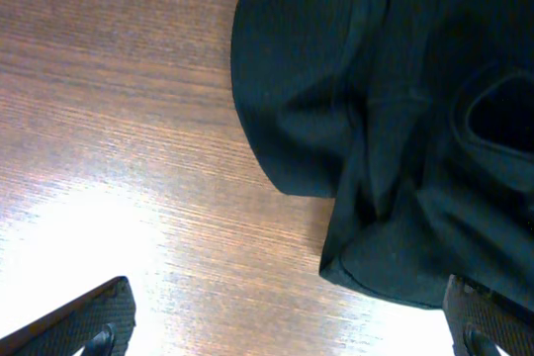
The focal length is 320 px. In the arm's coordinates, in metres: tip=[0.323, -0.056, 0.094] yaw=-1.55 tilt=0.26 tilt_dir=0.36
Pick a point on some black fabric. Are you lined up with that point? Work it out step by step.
Black fabric: at (421, 103)
Where the gripper would land: (304, 197)
Offset right in the image ≈ 0.055 m
Offset up in the image ≈ 0.057 m
Image right, in the arm's axes = (cos(yaw), sin(yaw)) = (cos(-1.55), sin(-1.55)) = (0.021, -1.000)
Image up, in the arm's axes = (-sin(yaw), cos(yaw)) = (1.000, 0.021)
Move = offset right × image right + offset up × image up = 0.055 × (0.021, -1.000) + 0.057 × (1.000, 0.021) = (0.058, -0.054) m
Goal = tip + move = (0.323, -0.056) + (0.058, -0.054) = (0.381, -0.110) m
Distance to move = √(0.058² + (-0.054)²) = 0.079 m
Lined up (within 0.02 m)? 0.079 ≥ 0.02, so no
